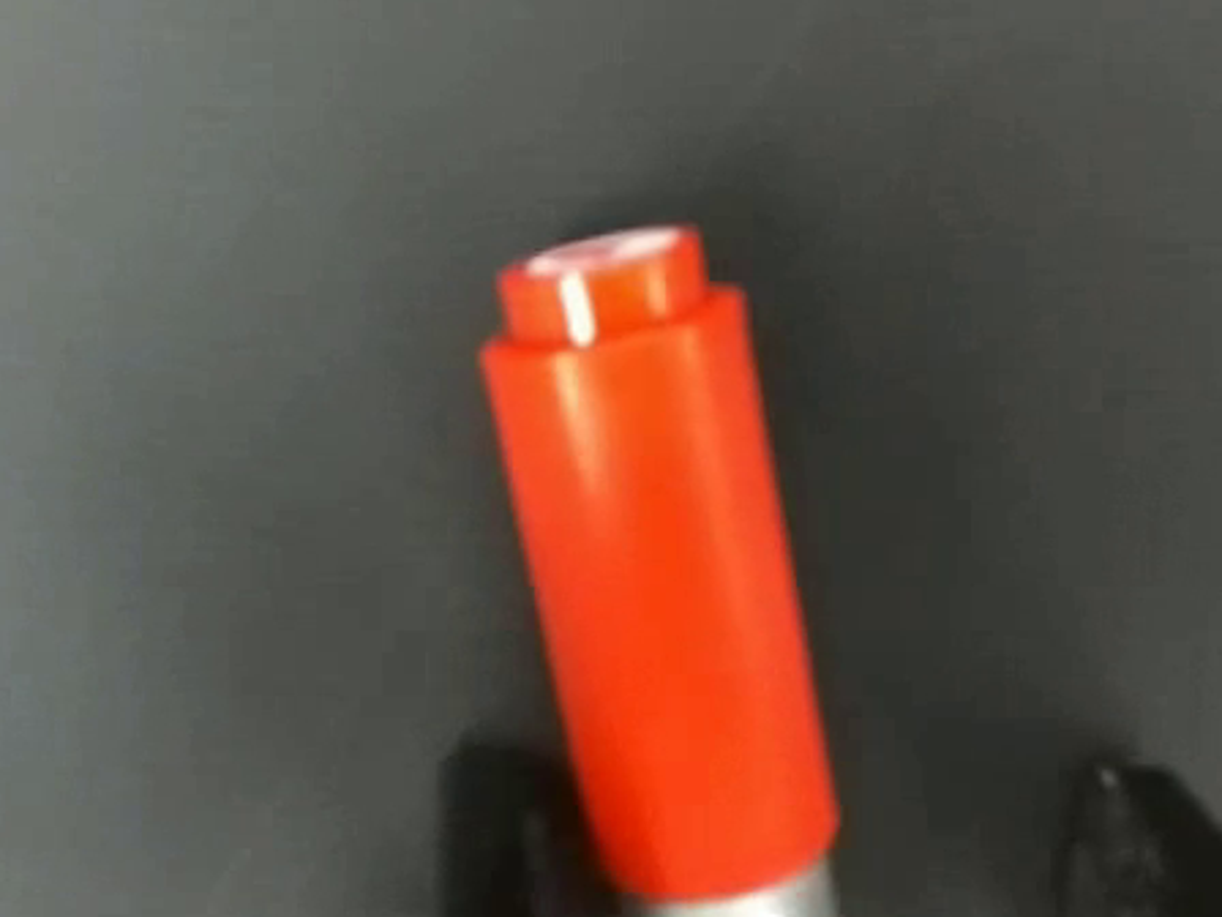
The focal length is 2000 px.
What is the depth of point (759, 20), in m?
0.150
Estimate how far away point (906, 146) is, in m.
0.153
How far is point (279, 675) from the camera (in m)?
0.165
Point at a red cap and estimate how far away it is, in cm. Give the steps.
Position in the image: (623, 383)
Edge pixels: (593, 238), (724, 893)
Span in the image = √((724 - 593)² + (893 - 238)²) = 668 px
Physical span ≈ 5.1 cm
Distance = focal length · physical span / span in the image = 2000 · 5.1 / 668 = 15.3 cm
